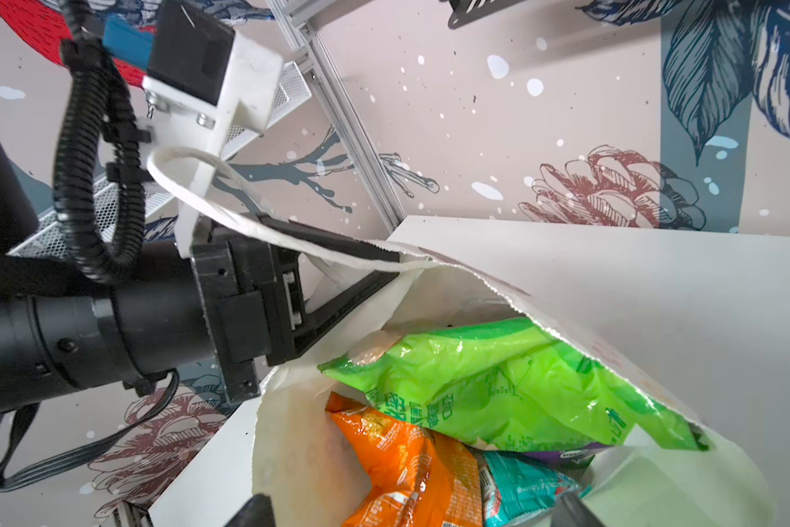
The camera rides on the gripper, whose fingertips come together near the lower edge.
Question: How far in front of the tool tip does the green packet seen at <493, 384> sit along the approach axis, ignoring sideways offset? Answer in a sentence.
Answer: Along the gripper's pointing direction, the green packet seen at <493, 384> lies ahead of the fingertips by 13.5 cm.

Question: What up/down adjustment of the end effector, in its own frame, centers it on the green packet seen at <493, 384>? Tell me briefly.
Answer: Move the gripper 6.8 cm down.

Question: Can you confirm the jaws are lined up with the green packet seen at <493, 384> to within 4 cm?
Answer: Nope.

